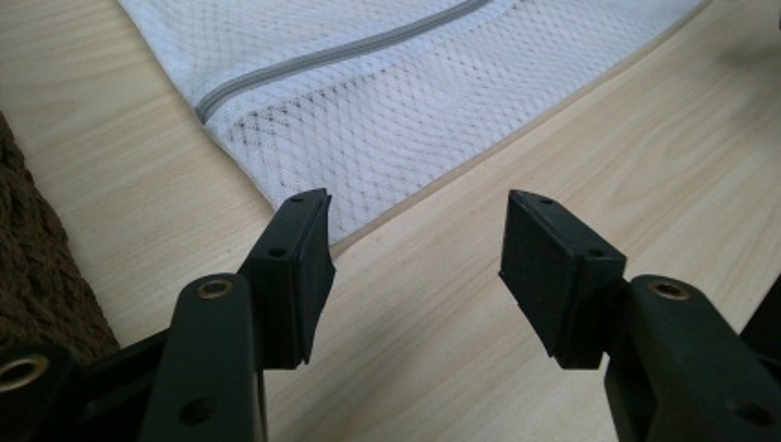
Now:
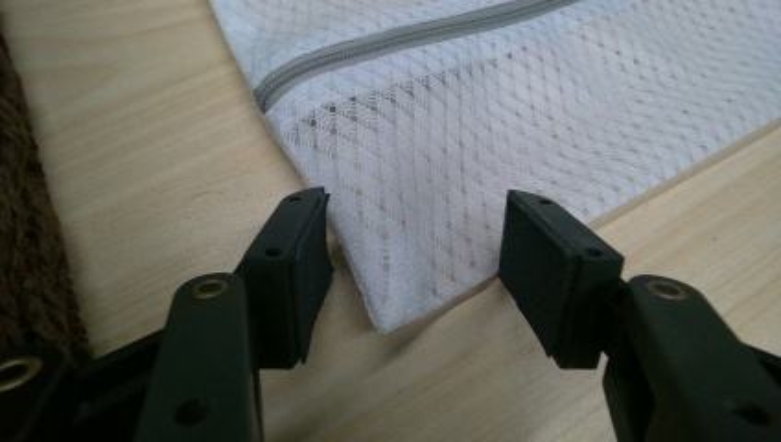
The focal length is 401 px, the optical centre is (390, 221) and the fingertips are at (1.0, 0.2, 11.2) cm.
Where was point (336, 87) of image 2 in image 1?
[256, 100]
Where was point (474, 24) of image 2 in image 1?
[356, 50]
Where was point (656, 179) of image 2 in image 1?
[489, 143]
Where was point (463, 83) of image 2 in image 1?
[349, 91]
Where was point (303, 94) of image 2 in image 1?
[232, 107]
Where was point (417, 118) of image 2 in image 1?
[317, 116]
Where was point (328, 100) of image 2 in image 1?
[251, 109]
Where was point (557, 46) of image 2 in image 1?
[417, 62]
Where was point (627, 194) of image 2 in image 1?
[468, 154]
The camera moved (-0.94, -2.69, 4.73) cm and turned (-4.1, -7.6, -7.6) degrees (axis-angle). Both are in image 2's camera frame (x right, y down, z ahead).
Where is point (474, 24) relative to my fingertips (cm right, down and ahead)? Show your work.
In image 1: (356, 50)
Lens distortion: small
Corrected for the turn = (356, 50) rotated by (4.1, 7.6, 7.6) degrees = (435, 15)
Parallax in x = 435 − 474 = -39 px
Pixels from centre = 435 − 390 = 45 px
Depth = (focal length × move right − pixels from centre × move ahead) / parallax = (401 × (-0.94) − 45 × 4.73) / (-39) = (-376.94 − 212.85) / (-39) = -589.79 / (-39) = 15.1 cm
Right of the camera = (x − centre x) × depth / focal length = (474 − 390) × 15.1 / 401 = 3.2 cm
Down from the camera = (y − centre y) × depth / focal length = (24 − 221) × 15.1 / 401 = -7.4 cm
Offset = (right, down, depth) − fingertips = (3.2, -7.4, 15.1) − (1.0, 0.2, 11.2) = (2.2, -7.6, 3.9) cm
Between the fingers? no
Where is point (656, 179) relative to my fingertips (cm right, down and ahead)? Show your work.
In image 1: (489, 143)
Lens distortion: small
Corrected for the turn = (489, 143) rotated by (4.1, 7.6, 7.6) degrees = (562, 127)
Parallax in x = 562 − 656 = -94 px
Pixels from centre = 562 − 390 = 172 px
Depth = (focal length × move right − pixels from centre × move ahead) / parallax = (401 × (-0.94) − 172 × 4.73) / (-94) = (-376.94 − 813.56) / (-94) = -1190.5 / (-94) = 12.7 cm
Right of the camera = (x − centre x) × depth / focal length = (656 − 390) × 12.7 / 401 = 8.4 cm
Down from the camera = (y − centre y) × depth / focal length = (179 − 221) × 12.7 / 401 = -1.3 cm
Offset = (right, down, depth) − fingertips = (8.4, -1.3, 12.7) − (1.0, 0.2, 11.2) = (7.4, -1.5, 1.5) cm
Between the fingers? no
